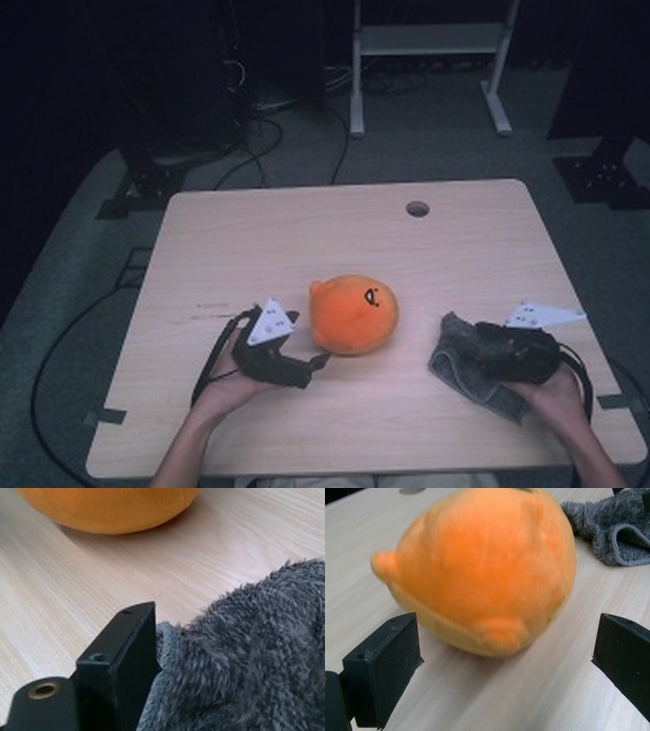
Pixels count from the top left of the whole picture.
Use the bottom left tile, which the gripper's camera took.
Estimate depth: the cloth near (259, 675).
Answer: 10.9cm.
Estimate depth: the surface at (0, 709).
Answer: 17.2cm.
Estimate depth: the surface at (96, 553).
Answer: 23.0cm.
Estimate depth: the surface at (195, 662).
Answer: 12.3cm.
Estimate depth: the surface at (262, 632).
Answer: 12.0cm.
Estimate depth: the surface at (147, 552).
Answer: 21.9cm.
